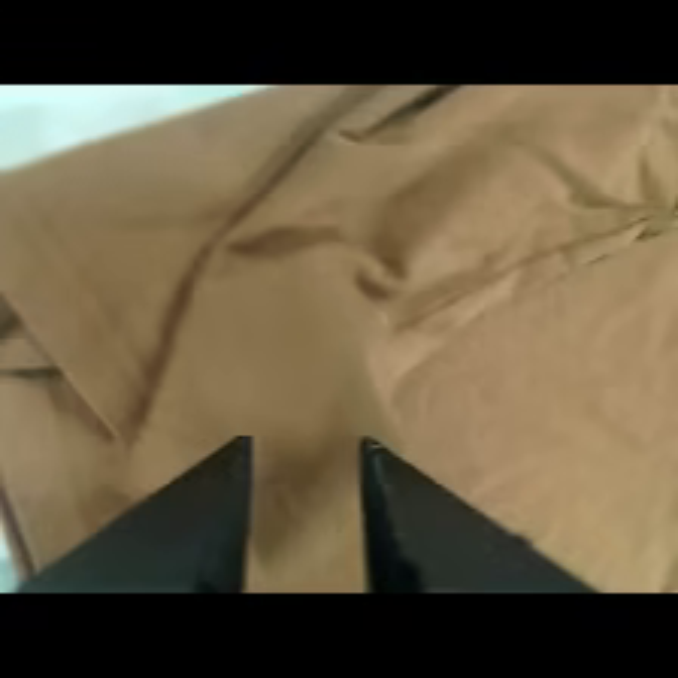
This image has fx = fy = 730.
[request] What is the depth value of the spot at (252, 104)?
[reply] It's about 232 mm away.
[request] Distance between the spot at (673, 152) and the spot at (131, 104) please
[reply] It comes to 232 mm.
[request] Which of the spot at (673, 152) or the spot at (146, 113) is the shorter distance from the camera?
[reply] I'd say the spot at (146, 113).
[request] How much distance separates the camera from the spot at (234, 107)?
[reply] It's 229 mm away.
[request] what is distance between the spot at (252, 104) and the spot at (116, 128)
[reply] Estimated: 44 mm.
[request] camera to the spot at (113, 122) distance pls
[reply] Around 217 mm.
[request] camera to the spot at (116, 128) distance pls
[reply] Depth: 219 mm.
[request] What depth would a depth sensor at the camera report for the spot at (131, 104)?
[reply] 217 mm.
